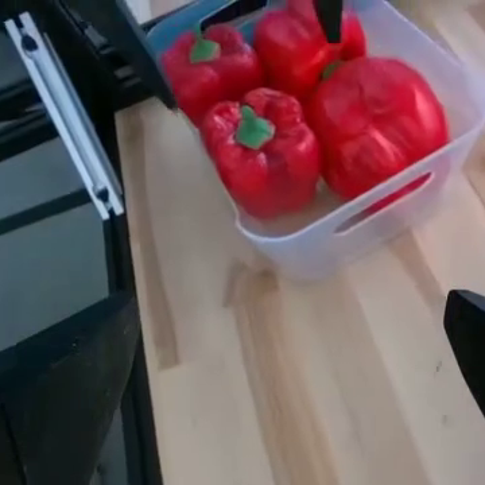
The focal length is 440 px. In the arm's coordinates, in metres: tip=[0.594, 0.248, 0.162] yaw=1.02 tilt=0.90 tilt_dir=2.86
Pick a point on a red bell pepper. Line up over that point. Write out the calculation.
Red bell pepper: pixel (376, 115)
Going straight down, the gripper lands at: (371, 406)
Gap right in the image ≈ 0.026 m
Gap up in the image ≈ 0.136 m
Image right, in the arm's axes = (cos(yaw), sin(yaw)) = (cos(1.02), sin(1.02)) = (0.523, 0.852)
Image up, in the arm's axes = (-sin(yaw), cos(yaw)) = (-0.852, 0.523)
Move = gap right × image right + gap up × image up = 0.026 × (0.523, 0.852) + 0.136 × (-0.852, 0.523) = (-0.102, 0.093) m
New position = tip + move = (0.594, 0.248) + (-0.102, 0.093) = (0.492, 0.341) m
Distance to move = √((-0.102)² + 0.093²) = 0.138 m
Lined up to begin with (within 0.02 m)? 0.138 ≥ 0.02, so no
